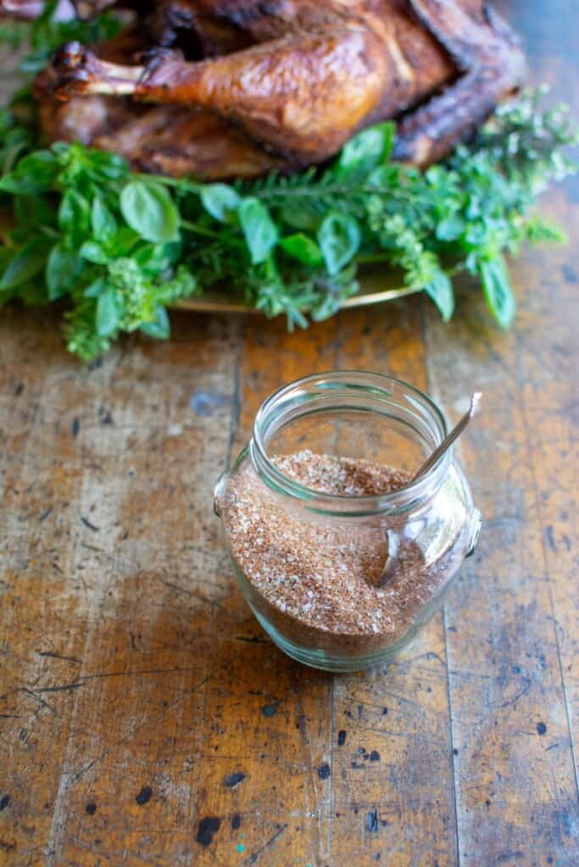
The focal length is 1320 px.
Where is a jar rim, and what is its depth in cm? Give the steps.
Position in the image: (348, 499)
Endpoints: (253, 437), (450, 460)
Apparent span = √((450 - 253)² + (460 - 437)²) = 198 px
Actual span ≈ 7.2 cm
Distance from the camera = focal length × actual span / apparent span = 1320 × 7.2 / 198 = 48.0 cm
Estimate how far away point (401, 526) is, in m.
0.482
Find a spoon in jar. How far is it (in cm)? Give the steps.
Position in the image: (421, 471)
Endpoints: (375, 583), (475, 391)
Apparent span = √((475 - 375)² + (583 - 391)²) = 216 px
Actual span ≈ 7.9 cm
Distance from the camera = focal length × actual span / apparent span = 1320 × 7.9 / 216 = 48.3 cm
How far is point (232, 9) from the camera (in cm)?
67.6
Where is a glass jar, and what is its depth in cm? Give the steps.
Position in the image: (346, 530)
Endpoints: (340, 670), (348, 371)
Apparent span = √((348 - 340)² + (670 - 371)²) = 299 px
Actual span ≈ 11.3 cm
Distance from the camera = focal length × actual span / apparent span = 1320 × 11.3 / 299 = 49.9 cm
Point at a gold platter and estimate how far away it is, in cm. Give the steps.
Position in the image: (365, 296)
Endpoints: (171, 307), (418, 289)
Apparent span = √((418 - 171)² + (307 - 289)²) = 248 px
Actual span ≈ 12.5 cm
Distance from the camera = focal length × actual span / apparent span = 1320 × 12.5 / 248 = 66.5 cm
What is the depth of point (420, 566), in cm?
49.2
